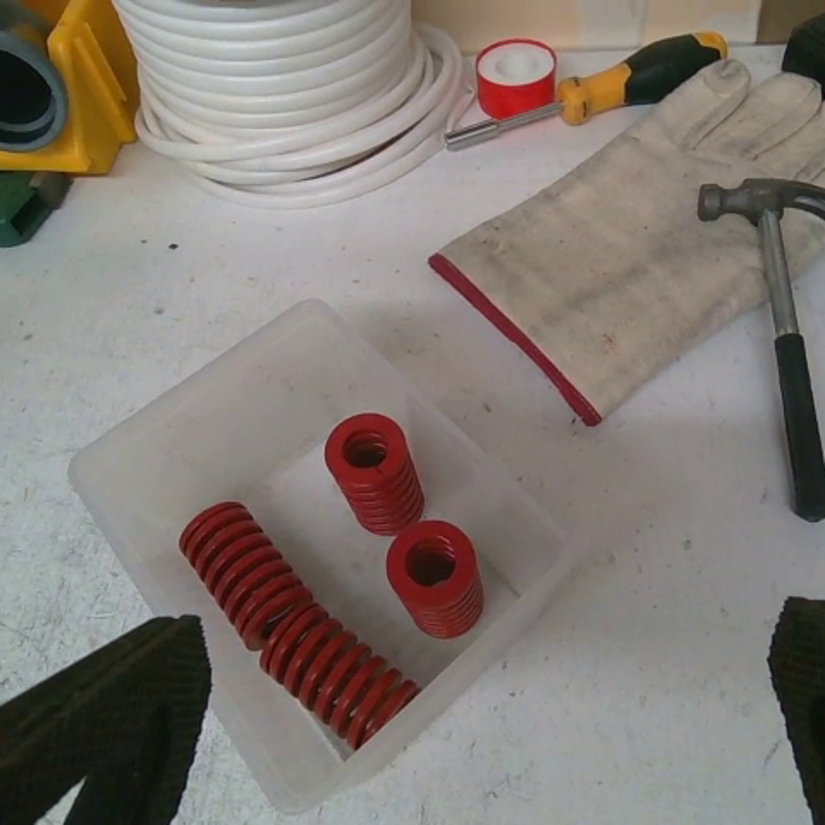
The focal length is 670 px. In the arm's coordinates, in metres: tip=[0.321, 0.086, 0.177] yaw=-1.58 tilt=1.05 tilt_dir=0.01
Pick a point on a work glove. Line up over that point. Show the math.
Work glove: pixel (604, 275)
Where the gripper would land: (502, 761)
Offset right in the image ≈ 0.055 m
Offset up in the image ≈ 0.209 m
Image right, in the arm's axes = (cos(yaw), sin(yaw)) = (cos(-1.58), sin(-1.58)) = (-0.009, -1.000)
Image up, in the arm's axes = (-sin(yaw), cos(yaw)) = (1.000, -0.009)
Move = offset right · image right + offset up · image up = 0.055 · (-0.009, -1.000) + 0.209 · (1.000, -0.009) = (0.209, -0.057) m
Target = tip + move = (0.321, 0.086) + (0.209, -0.057) = (0.530, 0.029) m
Length of the move = √(0.209² + (-0.057)²) = 0.217 m
Lined up already (within 0.02 m)? 0.217 ≥ 0.02, so no
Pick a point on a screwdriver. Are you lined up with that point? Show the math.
Screwdriver: pixel (666, 64)
Where the gripper would land: (502, 761)
Offset right in the image ≈ 0.107 m
Offset up in the image ≈ 0.365 m
Image right, in the arm's axes = (cos(yaw), sin(yaw)) = (cos(-1.58), sin(-1.58)) = (-0.009, -1.000)
Image up, in the arm's axes = (-sin(yaw), cos(yaw)) = (1.000, -0.009)
Move = offset right · image right + offset up · image up = 0.107 · (-0.009, -1.000) + 0.365 · (1.000, -0.009) = (0.364, -0.110) m
Target = tip + move = (0.321, 0.086) + (0.364, -0.110) = (0.685, -0.024) m
Length of the move = √(0.364² + (-0.110)²) = 0.380 m
Lined up (within 0.02 m)? 0.380 ≥ 0.02, so no
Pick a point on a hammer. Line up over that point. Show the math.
Hammer: pixel (760, 198)
Where the gripper would land: (502, 761)
Offset right in the image ≈ 0.131 m
Offset up in the image ≈ 0.236 m
Image right, in the arm's axes = (cos(yaw), sin(yaw)) = (cos(-1.58), sin(-1.58)) = (-0.009, -1.000)
Image up, in the arm's axes = (-sin(yaw), cos(yaw)) = (1.000, -0.009)
Move = offset right · image right + offset up · image up = 0.131 · (-0.009, -1.000) + 0.236 · (1.000, -0.009) = (0.235, -0.133) m
Target = tip + move = (0.321, 0.086) + (0.235, -0.133) = (0.556, -0.047) m
Length of the move = √(0.235² + (-0.133)²) = 0.270 m
Lined up already (within 0.02 m)? 0.270 ≥ 0.02, so no
